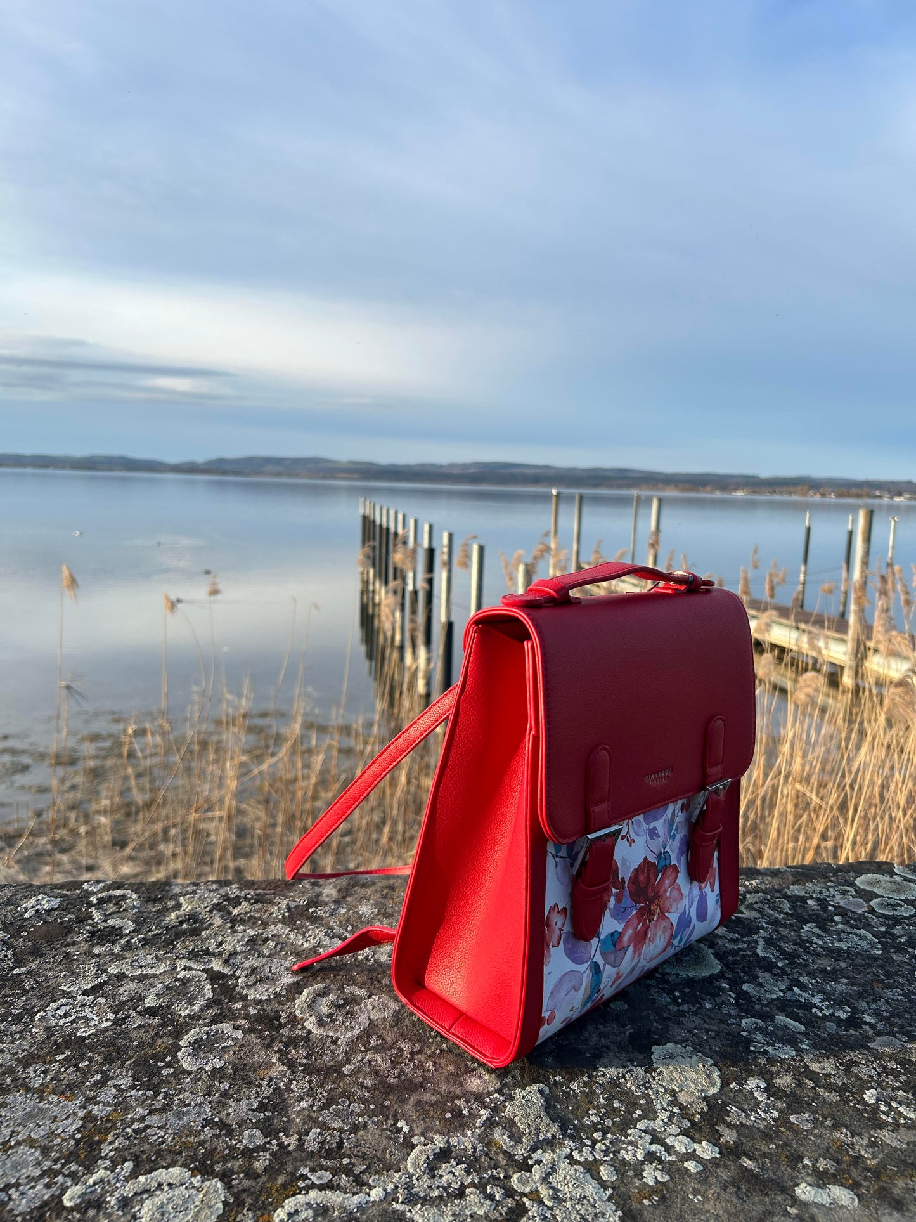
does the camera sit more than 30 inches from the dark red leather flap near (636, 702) Nope.
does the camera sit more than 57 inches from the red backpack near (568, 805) Nope.
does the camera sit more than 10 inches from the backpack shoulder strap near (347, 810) Yep.
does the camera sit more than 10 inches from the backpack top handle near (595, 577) Yep.
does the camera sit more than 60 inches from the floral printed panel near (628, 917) Nope.
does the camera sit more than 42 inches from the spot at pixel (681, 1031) Nope.
